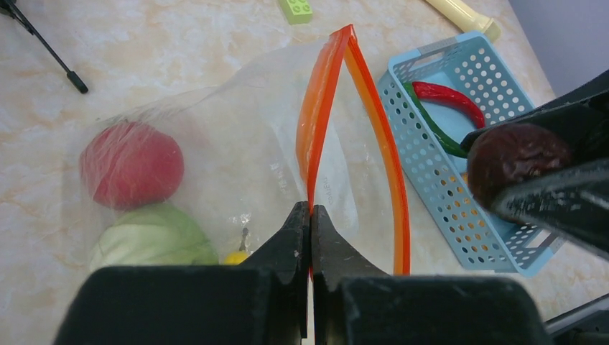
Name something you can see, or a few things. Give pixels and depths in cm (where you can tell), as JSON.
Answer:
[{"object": "red tomato", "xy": [131, 164], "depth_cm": 25.0}, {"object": "red chili", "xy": [448, 97], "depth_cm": 46.9}, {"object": "green chili", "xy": [447, 141]}, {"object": "yellow lemon", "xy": [236, 256]}]

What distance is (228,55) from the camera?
0.398 metres

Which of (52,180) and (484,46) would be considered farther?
(484,46)

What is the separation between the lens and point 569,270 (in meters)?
0.478

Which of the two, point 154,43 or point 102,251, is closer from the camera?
point 102,251

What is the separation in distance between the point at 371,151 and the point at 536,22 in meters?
0.592

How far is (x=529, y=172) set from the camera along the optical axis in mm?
151

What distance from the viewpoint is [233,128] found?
1.205 ft

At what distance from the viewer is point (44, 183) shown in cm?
28.5

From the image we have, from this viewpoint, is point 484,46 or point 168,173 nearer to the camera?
point 168,173

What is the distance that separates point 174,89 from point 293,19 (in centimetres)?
20.2

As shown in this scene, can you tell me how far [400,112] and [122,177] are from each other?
0.991 ft

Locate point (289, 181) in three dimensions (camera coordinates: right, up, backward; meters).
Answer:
(-0.023, -0.010, -0.367)

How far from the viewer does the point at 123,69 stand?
0.346m

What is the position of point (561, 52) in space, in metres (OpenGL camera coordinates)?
(0.540, 0.256, -0.656)

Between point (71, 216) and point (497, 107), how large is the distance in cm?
56.3

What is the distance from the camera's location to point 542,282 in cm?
45.0

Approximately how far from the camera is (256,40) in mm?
420
